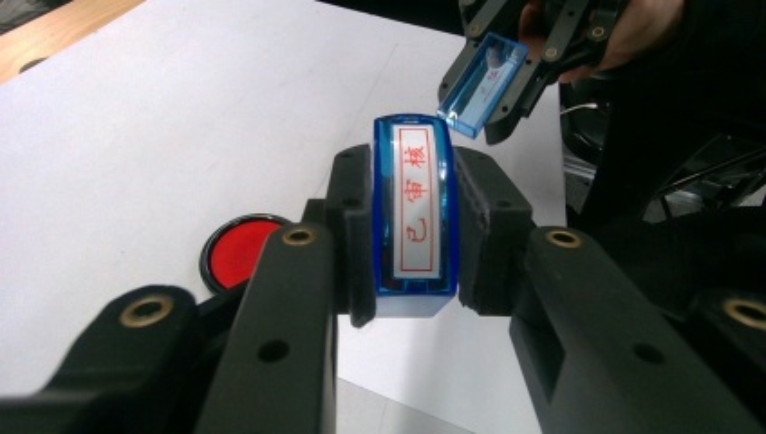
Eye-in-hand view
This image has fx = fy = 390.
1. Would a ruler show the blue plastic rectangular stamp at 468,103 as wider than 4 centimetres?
No.
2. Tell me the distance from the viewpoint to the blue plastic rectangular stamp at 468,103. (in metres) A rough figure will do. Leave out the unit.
0.19
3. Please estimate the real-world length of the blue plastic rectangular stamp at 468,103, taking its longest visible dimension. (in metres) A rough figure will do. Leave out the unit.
0.05
